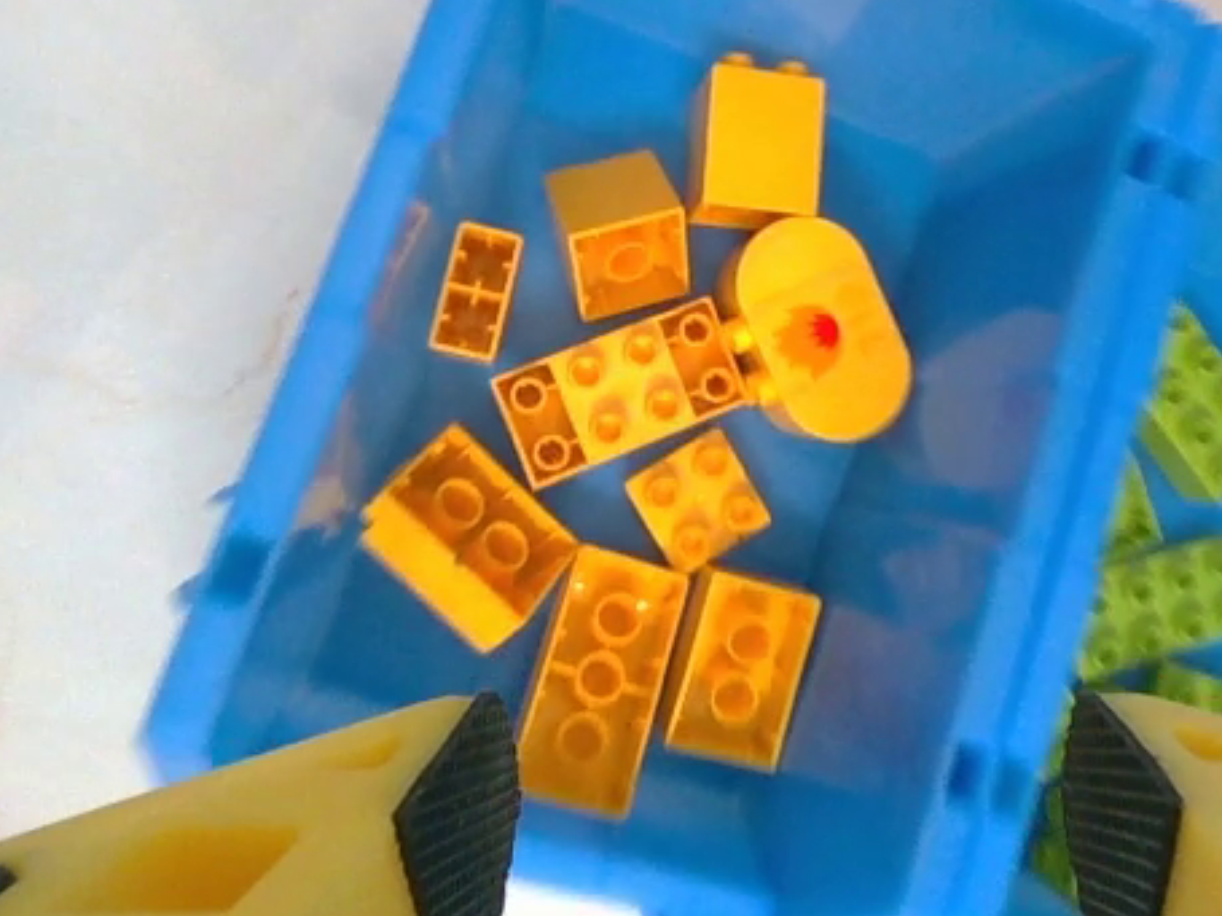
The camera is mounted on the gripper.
If a zoomed-in crop is centered on the lime green brick @ x=1166, y=600 and I want it on the orange-yellow brick @ x=750, y=627 instead, which way do I slide the crop, right or left?

Left.

In this photo, which way should my eyes move to go from the orange-yellow brick @ x=750, y=627 to the lime green brick @ x=1166, y=600, right or left?

Right.

